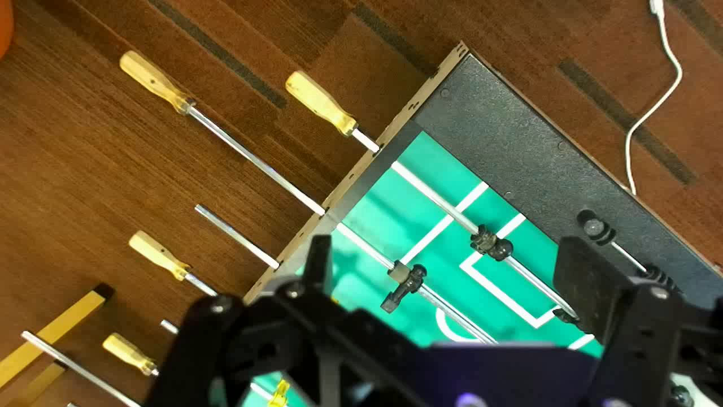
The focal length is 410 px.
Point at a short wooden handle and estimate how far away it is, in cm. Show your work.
Location: (320, 104)
Edge pixels: (290, 76), (352, 130)
Apparent size = sqrt((352 - 290)**2 + (130 - 76)**2) = 82 px
True size ~ 12.3 cm
Depth = focal length * true size / apparent size = 410 * 12.3 / 82 = 61.5 cm
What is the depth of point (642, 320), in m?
0.10
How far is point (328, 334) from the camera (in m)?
0.09
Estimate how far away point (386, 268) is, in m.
0.82
